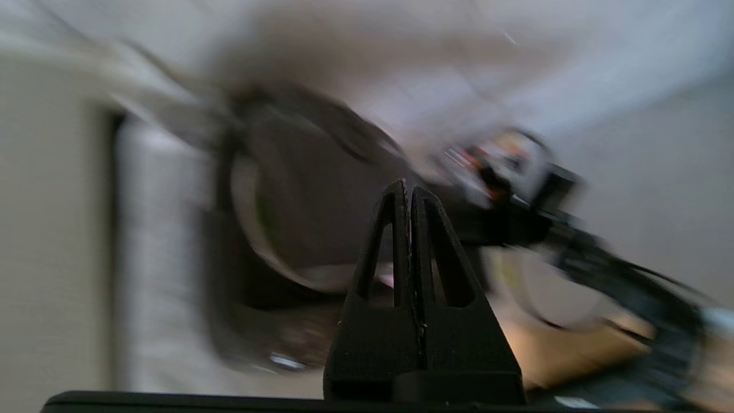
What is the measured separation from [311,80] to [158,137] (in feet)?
0.819

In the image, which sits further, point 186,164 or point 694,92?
point 694,92

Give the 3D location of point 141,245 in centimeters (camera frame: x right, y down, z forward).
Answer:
(-30.1, 4.5, 49.2)

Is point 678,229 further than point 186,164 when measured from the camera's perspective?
Yes

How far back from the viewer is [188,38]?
464 mm

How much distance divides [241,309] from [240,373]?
10.5cm

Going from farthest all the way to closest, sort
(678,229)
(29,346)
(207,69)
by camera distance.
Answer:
1. (678,229)
2. (207,69)
3. (29,346)

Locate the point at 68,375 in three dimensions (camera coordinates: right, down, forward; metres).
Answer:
(-0.327, 0.178, 0.402)

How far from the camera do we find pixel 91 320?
0.433m

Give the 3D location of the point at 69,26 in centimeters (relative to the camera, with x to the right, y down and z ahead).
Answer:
(-32.4, -20.4, 40.1)

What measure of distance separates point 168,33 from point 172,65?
0.186 feet

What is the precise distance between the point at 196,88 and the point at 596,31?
653 millimetres

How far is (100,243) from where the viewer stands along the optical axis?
464 mm

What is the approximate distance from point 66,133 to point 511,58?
0.721 metres

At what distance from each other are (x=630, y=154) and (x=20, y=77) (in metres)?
1.103

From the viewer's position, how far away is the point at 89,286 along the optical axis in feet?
1.450

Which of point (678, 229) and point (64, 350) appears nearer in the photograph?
point (64, 350)

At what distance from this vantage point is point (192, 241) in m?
0.530

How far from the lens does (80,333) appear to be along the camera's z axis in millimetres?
421

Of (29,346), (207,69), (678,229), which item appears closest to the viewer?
(29,346)

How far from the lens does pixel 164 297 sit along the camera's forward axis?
0.488m

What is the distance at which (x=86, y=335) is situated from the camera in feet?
1.394

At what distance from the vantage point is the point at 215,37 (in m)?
0.475
